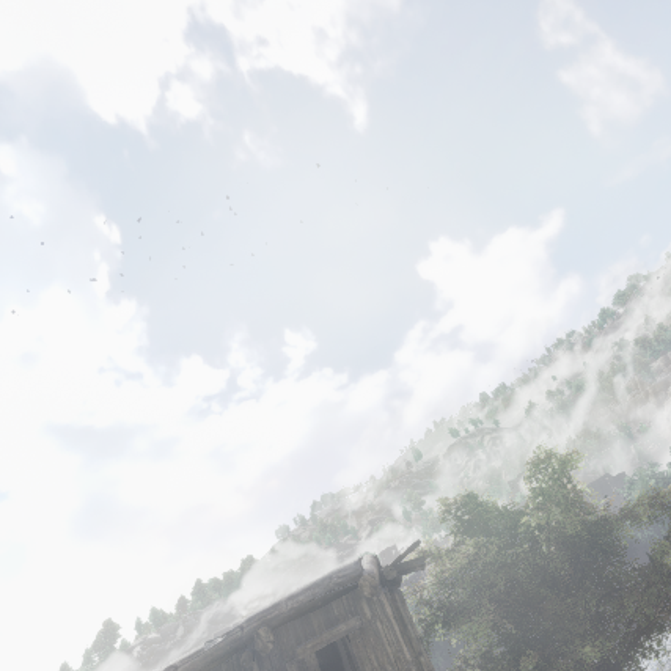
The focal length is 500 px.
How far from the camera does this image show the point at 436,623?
2371 centimetres

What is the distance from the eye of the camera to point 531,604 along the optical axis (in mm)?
20345

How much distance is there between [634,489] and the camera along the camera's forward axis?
56.5 m

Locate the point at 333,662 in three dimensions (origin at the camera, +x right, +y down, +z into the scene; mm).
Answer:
(155, 7281, 12648)

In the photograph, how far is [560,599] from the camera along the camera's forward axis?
67.5 ft

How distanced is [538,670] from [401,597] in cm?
1113

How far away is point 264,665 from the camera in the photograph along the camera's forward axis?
11058 millimetres

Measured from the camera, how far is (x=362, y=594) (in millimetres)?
11242

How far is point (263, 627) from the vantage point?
443 inches

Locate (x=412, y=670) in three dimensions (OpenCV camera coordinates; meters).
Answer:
(1.64, 6.37, 10.60)

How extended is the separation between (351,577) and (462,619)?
37.9 feet

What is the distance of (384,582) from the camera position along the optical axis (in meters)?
13.1

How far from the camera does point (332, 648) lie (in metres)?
12.8

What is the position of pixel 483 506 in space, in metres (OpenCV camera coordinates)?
(7.36, 8.01, 24.70)
